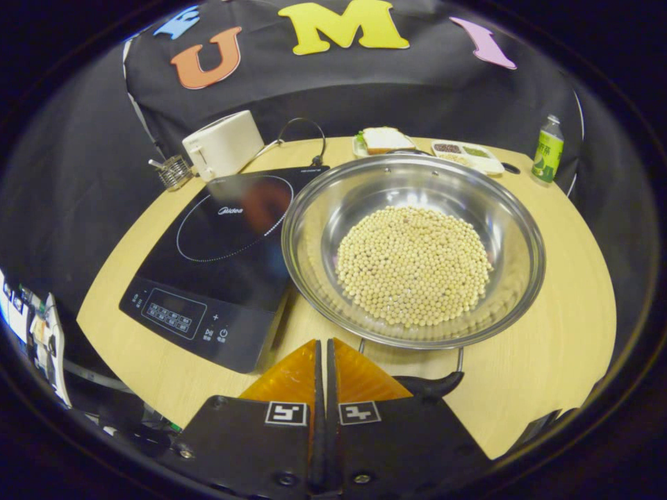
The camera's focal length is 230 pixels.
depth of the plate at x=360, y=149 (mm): 472
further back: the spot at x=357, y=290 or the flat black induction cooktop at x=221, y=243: flat black induction cooktop at x=221, y=243
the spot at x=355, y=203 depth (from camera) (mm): 294
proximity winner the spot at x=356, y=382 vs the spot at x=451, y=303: spot at x=356, y=382
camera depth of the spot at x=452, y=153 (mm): 416
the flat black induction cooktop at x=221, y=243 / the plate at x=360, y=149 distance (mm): 389
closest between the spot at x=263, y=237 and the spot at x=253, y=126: spot at x=263, y=237
